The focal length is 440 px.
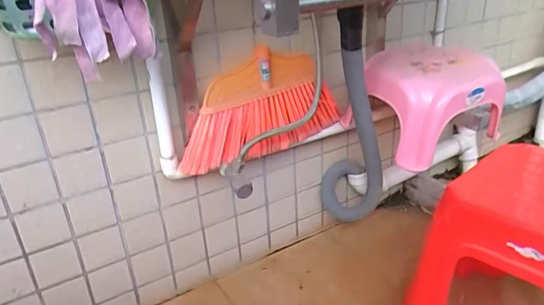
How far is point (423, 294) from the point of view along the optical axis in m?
0.66

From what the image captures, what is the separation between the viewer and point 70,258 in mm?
786

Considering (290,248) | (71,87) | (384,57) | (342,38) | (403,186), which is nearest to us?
(71,87)

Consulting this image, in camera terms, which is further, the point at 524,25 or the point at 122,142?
the point at 524,25

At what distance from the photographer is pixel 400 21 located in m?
0.97

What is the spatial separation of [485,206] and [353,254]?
1.576 feet

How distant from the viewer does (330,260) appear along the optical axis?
1.00 metres

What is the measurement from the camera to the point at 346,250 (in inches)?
40.98

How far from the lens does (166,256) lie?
88.8 cm

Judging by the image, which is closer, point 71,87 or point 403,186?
point 71,87

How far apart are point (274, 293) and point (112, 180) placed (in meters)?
0.40

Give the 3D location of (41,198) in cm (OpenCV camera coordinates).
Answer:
(-37.6, 7.6, 71.4)

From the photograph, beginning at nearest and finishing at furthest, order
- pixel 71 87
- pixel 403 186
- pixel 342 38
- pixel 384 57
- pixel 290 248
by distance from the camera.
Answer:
pixel 71 87
pixel 342 38
pixel 384 57
pixel 290 248
pixel 403 186

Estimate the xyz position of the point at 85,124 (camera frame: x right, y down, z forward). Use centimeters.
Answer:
(-30.7, -4.7, 72.2)

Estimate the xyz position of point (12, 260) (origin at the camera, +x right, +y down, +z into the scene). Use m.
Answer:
(-0.431, 0.179, 0.728)

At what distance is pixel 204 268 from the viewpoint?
95.3 centimetres

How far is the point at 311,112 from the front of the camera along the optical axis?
87.8cm

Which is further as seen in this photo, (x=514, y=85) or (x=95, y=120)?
(x=514, y=85)

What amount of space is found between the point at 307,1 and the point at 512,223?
37.9cm

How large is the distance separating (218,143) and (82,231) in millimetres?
287

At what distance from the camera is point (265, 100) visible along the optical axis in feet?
2.73

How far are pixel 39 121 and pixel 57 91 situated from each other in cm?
5.4

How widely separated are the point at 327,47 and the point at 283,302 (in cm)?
51.9
